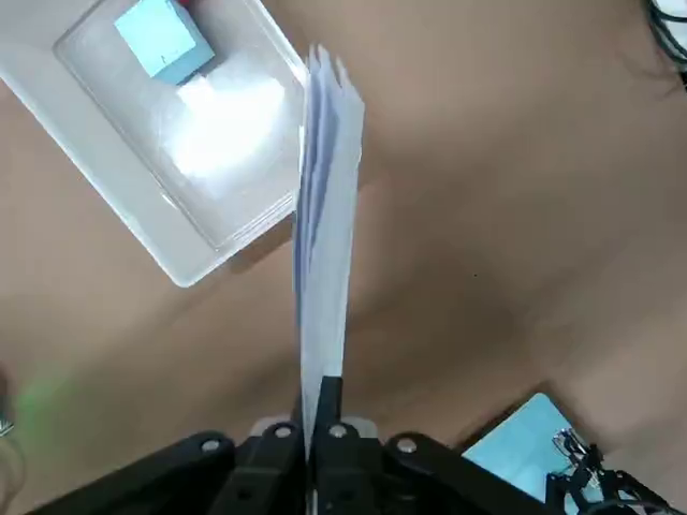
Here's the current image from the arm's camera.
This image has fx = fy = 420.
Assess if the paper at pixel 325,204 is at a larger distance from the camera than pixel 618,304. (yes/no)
No
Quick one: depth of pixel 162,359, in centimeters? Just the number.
58.3
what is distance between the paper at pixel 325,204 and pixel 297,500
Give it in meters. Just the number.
0.095
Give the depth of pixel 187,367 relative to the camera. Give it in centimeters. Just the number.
58.4
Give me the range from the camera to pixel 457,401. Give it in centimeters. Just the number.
57.8
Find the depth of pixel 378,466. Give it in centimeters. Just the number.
9.4
